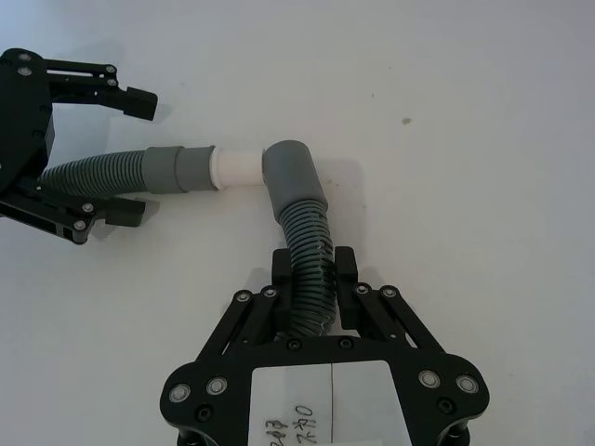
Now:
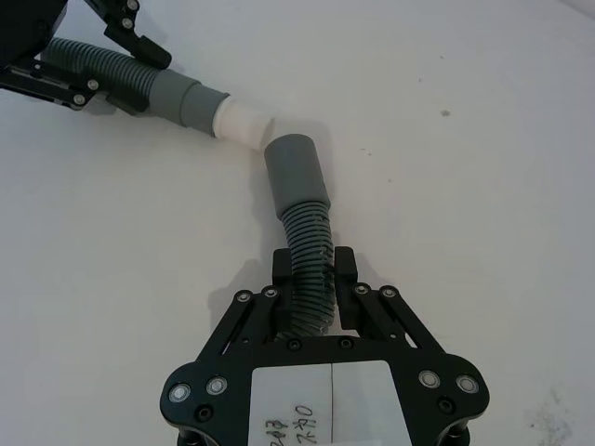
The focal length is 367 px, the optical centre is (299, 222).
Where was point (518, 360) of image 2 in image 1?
[547, 369]
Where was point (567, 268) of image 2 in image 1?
[572, 251]
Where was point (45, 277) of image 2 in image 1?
[26, 398]
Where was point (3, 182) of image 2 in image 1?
out of view
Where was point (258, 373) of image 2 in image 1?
moved
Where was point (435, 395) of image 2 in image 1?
on the gripper
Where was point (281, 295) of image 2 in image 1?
on the gripper
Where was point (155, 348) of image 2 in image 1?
out of view
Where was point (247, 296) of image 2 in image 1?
on the gripper
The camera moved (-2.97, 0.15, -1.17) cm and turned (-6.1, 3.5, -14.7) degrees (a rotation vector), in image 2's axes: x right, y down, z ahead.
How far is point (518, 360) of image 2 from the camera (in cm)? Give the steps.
In image 1: (547, 369)
Lens distortion: small
With the camera's turn undone = (547, 369) rotated by (6.1, -3.5, 14.7) degrees = (470, 372)
Shift in x = 470 - 518 = -48 px
Pixels from centre = 470 - 299 = 171 px
Depth = (focal length × move right - pixels from centre × move ahead) / shift = (367 × (-2.97) - 171 × (-1.17)) / (-48) = (-1089.99 - (-200.07)) / (-48) = -889.92 / (-48) = 18.5 cm
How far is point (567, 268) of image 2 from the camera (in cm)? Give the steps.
In image 1: (572, 251)
Lens distortion: small
With the camera's turn undone = (572, 251) rotated by (6.1, -3.5, 14.7) degrees = (526, 274)
Shift in x = 526 - 567 = -41 px
Pixels from centre = 526 - 299 = 227 px
Depth = (focal length × move right - pixels from centre × move ahead) / shift = (367 × (-2.97) - 227 × (-1.17)) / (-41) = (-1089.99 - (-265.59)) / (-41) = -824.4 / (-41) = 20.1 cm
